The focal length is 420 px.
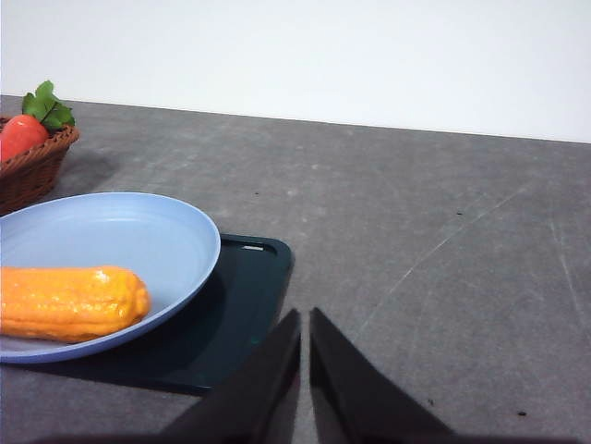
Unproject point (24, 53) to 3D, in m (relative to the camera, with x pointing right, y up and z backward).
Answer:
(-0.480, 0.289, -0.717)

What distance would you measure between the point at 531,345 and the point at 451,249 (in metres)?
0.120

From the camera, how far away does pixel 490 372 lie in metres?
0.274

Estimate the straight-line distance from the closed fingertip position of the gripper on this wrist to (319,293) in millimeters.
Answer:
213

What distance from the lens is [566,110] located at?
658 mm

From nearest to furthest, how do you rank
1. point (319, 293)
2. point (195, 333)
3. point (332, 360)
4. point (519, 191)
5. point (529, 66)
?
point (332, 360), point (195, 333), point (319, 293), point (519, 191), point (529, 66)

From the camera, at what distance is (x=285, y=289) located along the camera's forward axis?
335 millimetres

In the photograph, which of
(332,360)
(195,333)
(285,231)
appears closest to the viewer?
(332,360)

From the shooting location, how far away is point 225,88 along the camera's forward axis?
2.315ft

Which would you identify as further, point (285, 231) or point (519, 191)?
point (519, 191)

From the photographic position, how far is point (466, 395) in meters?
0.257

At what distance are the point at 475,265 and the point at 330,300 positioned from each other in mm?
144

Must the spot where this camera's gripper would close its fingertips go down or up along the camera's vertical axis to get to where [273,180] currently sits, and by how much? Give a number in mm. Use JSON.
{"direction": "up", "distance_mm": 79}

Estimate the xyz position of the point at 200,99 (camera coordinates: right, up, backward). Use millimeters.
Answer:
(-176, 209, -721)

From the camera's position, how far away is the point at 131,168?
0.522m

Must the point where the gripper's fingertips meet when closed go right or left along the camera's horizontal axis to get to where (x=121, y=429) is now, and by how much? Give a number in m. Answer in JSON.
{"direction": "left", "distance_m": 0.100}

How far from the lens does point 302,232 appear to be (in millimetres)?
410

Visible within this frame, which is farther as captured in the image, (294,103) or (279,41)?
(294,103)

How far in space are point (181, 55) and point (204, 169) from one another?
0.880 ft

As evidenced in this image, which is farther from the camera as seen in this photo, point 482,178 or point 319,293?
point 482,178

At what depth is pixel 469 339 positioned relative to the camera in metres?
0.298

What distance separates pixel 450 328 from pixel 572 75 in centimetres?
53.3

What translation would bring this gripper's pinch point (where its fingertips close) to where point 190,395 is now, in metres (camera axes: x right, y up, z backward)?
(-0.068, -0.075, -0.127)

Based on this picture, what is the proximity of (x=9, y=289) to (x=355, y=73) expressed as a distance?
0.562 m

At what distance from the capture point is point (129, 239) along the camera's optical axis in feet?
1.224

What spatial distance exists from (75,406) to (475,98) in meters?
0.659

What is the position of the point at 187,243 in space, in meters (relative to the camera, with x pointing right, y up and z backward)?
(-0.099, -0.020, -0.360)
